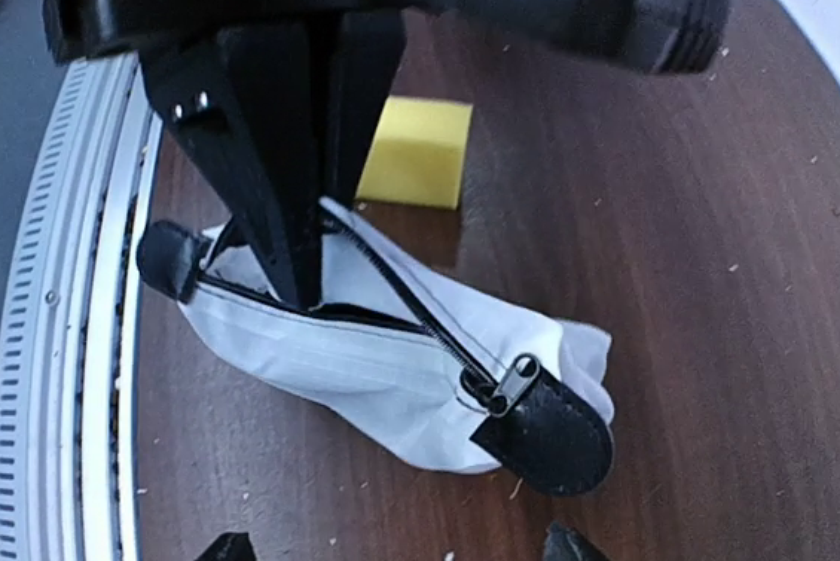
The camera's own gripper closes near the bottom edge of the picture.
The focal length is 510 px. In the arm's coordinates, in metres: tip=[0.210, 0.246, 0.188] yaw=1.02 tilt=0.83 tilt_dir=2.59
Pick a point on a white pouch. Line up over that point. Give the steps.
White pouch: at (408, 351)
Where the gripper would land: (400, 522)
Offset right in the picture ≈ 0.004 m
Offset up in the picture ≈ 0.055 m
Picture right, in the arm's axes = (cos(yaw), sin(yaw)) = (cos(1.02), sin(1.02)) = (0.523, 0.852)
Picture up, in the arm's axes = (-sin(yaw), cos(yaw)) = (-0.852, 0.523)
Move = offset right * picture right + offset up * picture up = 0.004 * (0.523, 0.852) + 0.055 * (-0.852, 0.523) = (-0.045, 0.032) m
Target = tip + move = (0.210, 0.246) + (-0.045, 0.032) = (0.165, 0.278) m
Distance to move = sqrt((-0.045)^2 + 0.032^2) = 0.055 m
Already lined up (within 0.02 m)? 0.055 >= 0.02, so no
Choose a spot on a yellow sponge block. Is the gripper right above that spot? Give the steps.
Yellow sponge block: at (415, 162)
Where the gripper would land: (400, 522)
Offset right in the picture ≈ 0.013 m
Offset up in the picture ≈ 0.196 m
Picture right, in the arm's axes = (cos(yaw), sin(yaw)) = (cos(1.02), sin(1.02)) = (0.523, 0.852)
Picture up, in the arm's axes = (-sin(yaw), cos(yaw)) = (-0.852, 0.523)
Move = offset right * picture right + offset up * picture up = 0.013 * (0.523, 0.852) + 0.196 * (-0.852, 0.523) = (-0.160, 0.114) m
Target = tip + move = (0.210, 0.246) + (-0.160, 0.114) = (0.050, 0.360) m
Distance to move = sqrt((-0.160)^2 + 0.114^2) = 0.196 m
Lined up (within 0.02 m)? 0.196 >= 0.02, so no
